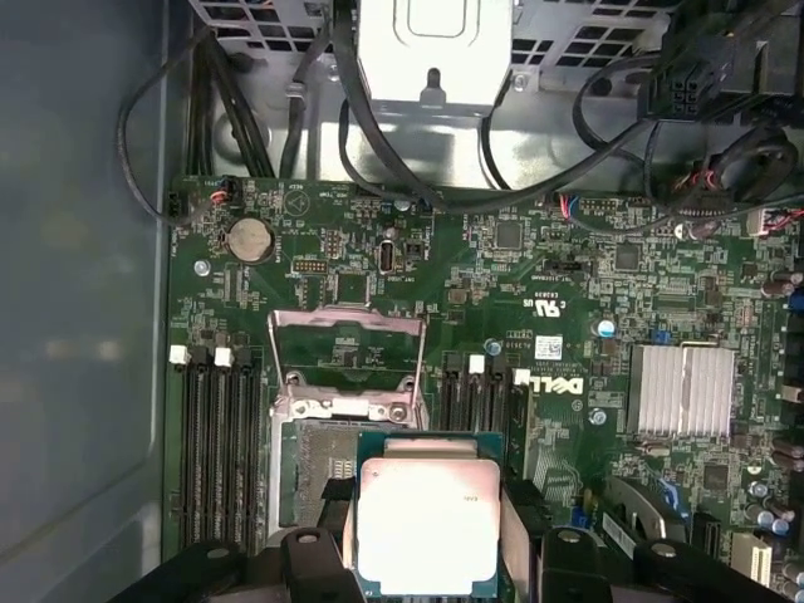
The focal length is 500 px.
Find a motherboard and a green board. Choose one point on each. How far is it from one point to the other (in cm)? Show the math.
Motherboard: pixel (637, 344), depth ≈ 24.5 cm
Green board: pixel (518, 279), depth ≈ 24.4 cm
Gap across the image ≈ 6.8 cm
Depth gap = 24.5 − 24.4 = 0.1 cm
Total distance = √(gap across the image² + depth gap²) = √(6.8² + 0.1²) = 6.8 cm
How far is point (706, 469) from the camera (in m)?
0.247
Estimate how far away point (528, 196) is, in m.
0.233
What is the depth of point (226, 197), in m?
0.225
